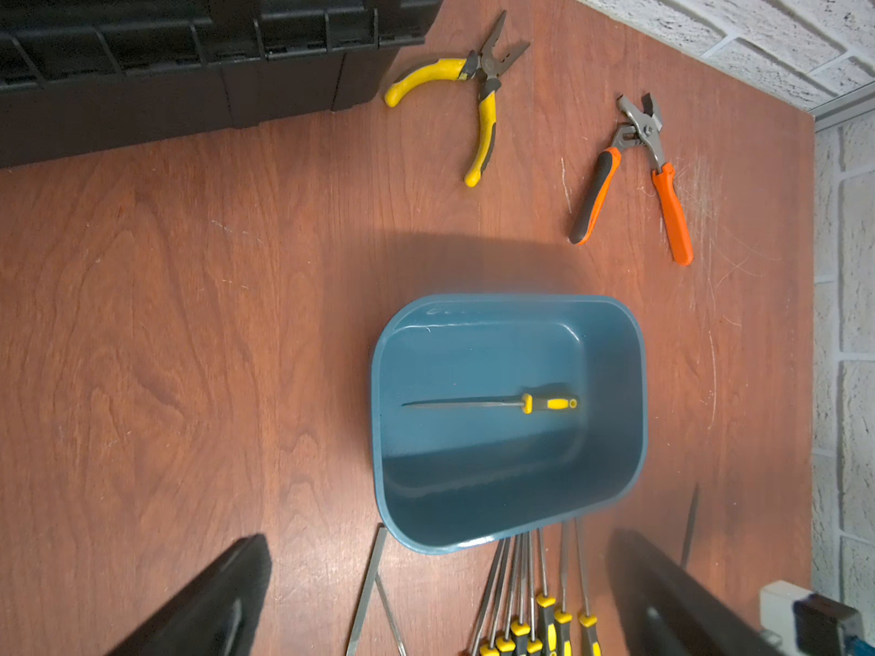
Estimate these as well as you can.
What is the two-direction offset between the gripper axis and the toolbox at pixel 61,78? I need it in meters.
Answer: 0.153 meters left, then 0.109 meters up.
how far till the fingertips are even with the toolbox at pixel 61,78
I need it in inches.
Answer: 4.5 inches.
